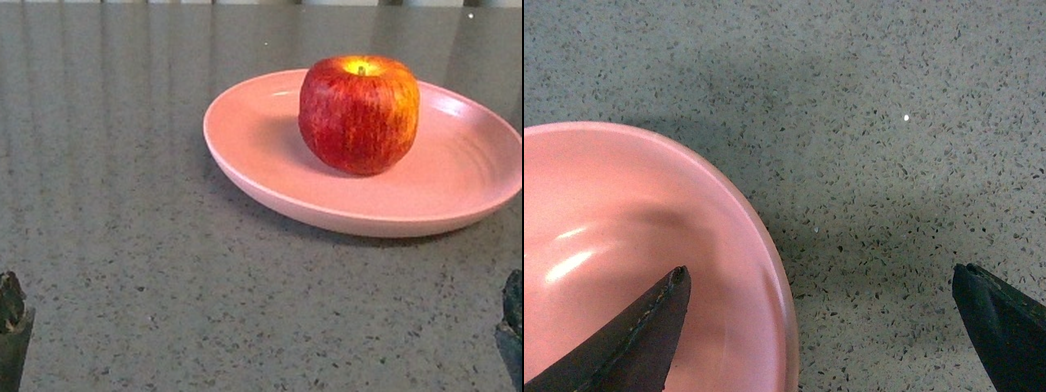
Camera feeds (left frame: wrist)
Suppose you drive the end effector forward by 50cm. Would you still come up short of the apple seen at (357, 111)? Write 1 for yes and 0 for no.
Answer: 0
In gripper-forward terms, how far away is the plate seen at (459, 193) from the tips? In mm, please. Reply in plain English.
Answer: Along the tool axis, the plate seen at (459, 193) sits beyond the tool tip by 199mm.
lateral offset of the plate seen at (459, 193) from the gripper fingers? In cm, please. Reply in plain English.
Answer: Relative to the jaws, the side-to-side position of the plate seen at (459, 193) is 14.1cm right.
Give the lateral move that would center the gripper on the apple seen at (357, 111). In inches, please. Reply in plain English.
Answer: Laterally, the apple seen at (357, 111) lies away from the gripper tips by 3.0in right.
